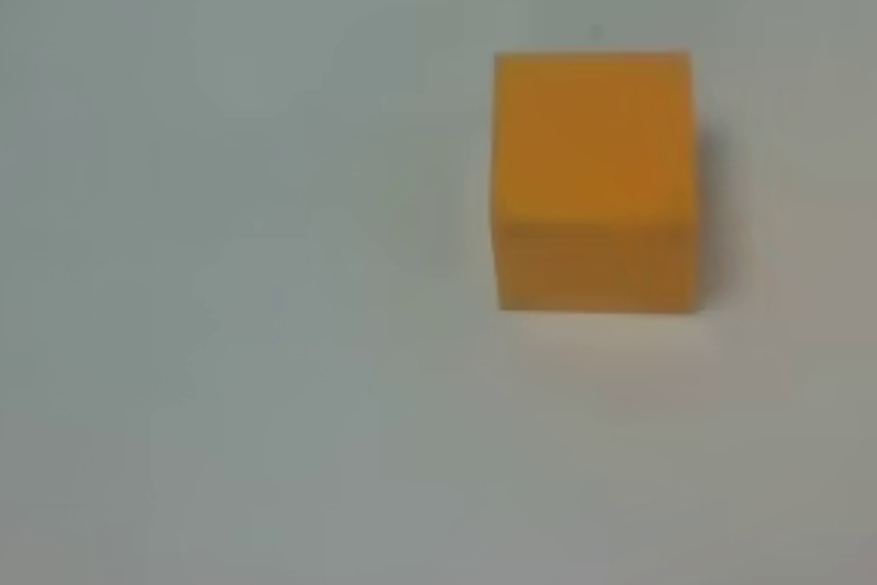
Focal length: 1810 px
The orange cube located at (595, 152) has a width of 3.9 centimetres.
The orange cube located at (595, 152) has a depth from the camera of 36.3 centimetres.
